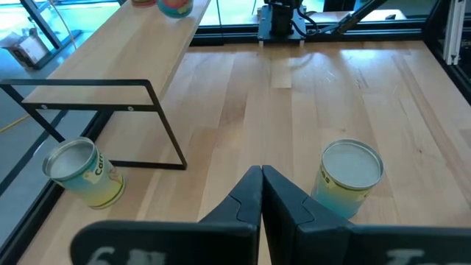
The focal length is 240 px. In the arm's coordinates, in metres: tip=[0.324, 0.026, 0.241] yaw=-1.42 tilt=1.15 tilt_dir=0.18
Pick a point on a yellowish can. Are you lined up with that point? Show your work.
Yellowish can: pixel (79, 173)
Spot straight below the gripper: below the image
Offset right in the image ~ -0.225 m
Offset up in the image ~ 0.121 m
Image right, in the arm's axes = (cos(yaw), sin(yaw)) = (cos(-1.42), sin(-1.42)) = (0.150, -0.989)
Image up, in the arm's axes = (-sin(yaw), cos(yaw)) = (0.989, 0.150)
Move = offset right * image right + offset up * image up = -0.225 * (0.150, -0.989) + 0.121 * (0.989, 0.150) = (0.086, 0.241) m
New position = tip + move = (0.324, 0.026) + (0.086, 0.241) = (0.410, 0.267) m
Length of the move = sqrt(0.086**2 + 0.241**2) = 0.256 m
Lined up (within 0.02 m)? 0.256 >= 0.02, so no
